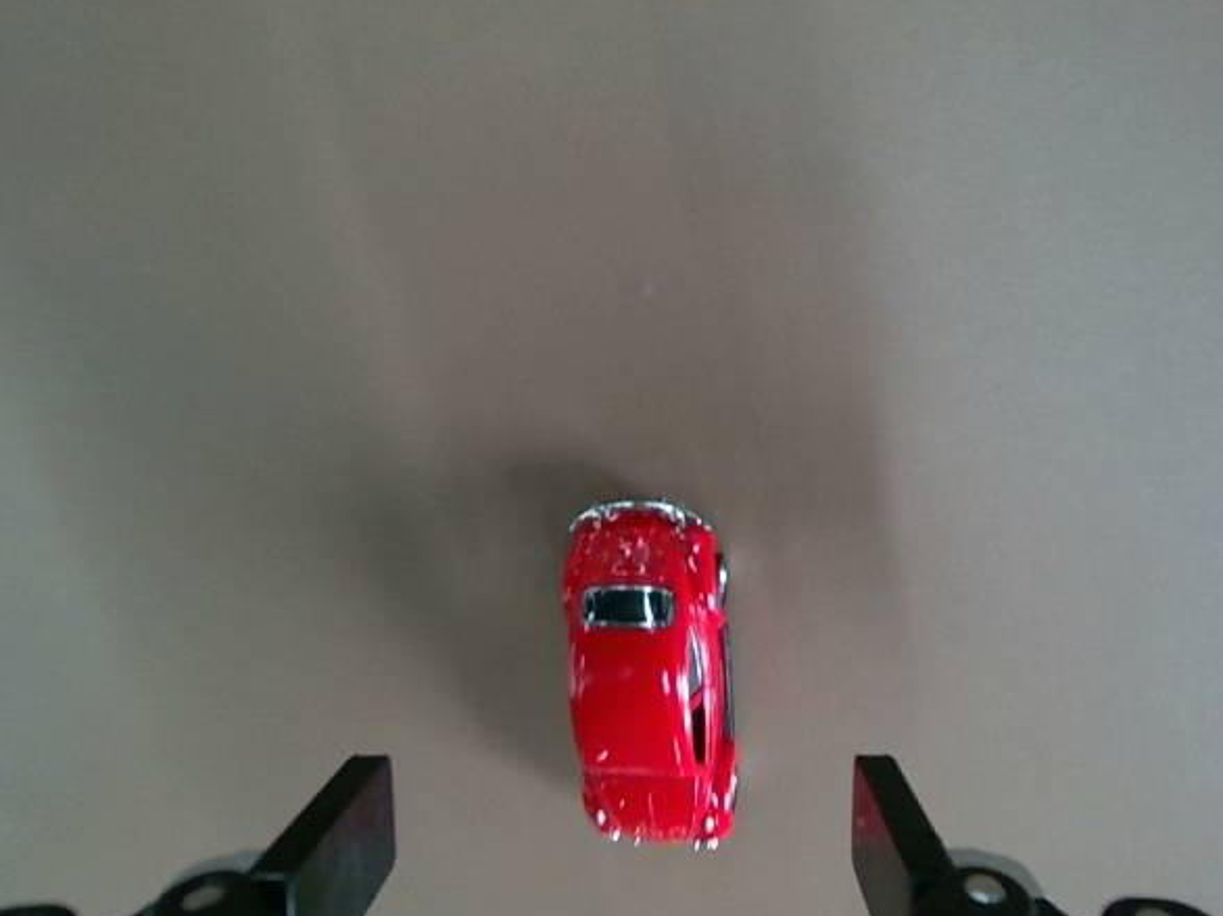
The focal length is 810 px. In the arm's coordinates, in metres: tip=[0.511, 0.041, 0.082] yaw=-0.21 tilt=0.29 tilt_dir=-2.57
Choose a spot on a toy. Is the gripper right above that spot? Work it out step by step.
Toy: pixel (648, 572)
Spot straight below the gripper: (673, 656)
Error right in the image ≈ -0.008 m
Error up in the image ≈ 0.021 m
Image right, in the arm's axes = (cos(yaw), sin(yaw)) = (cos(-0.21), sin(-0.21)) = (0.978, -0.208)
Image up, in the arm's axes = (-sin(yaw), cos(yaw)) = (0.208, 0.978)
Move = error right × image right + error up × image up = -0.008 × (0.978, -0.208) + 0.021 × (0.208, 0.978) = (-0.003, 0.022) m
New position = tip + move = (0.511, 0.041) + (-0.003, 0.022) = (0.508, 0.063) m
Distance to move = √((-0.003)² + 0.022²) = 0.022 m
Lined up (within 0.02 m)? 0.022 ≥ 0.02, so no
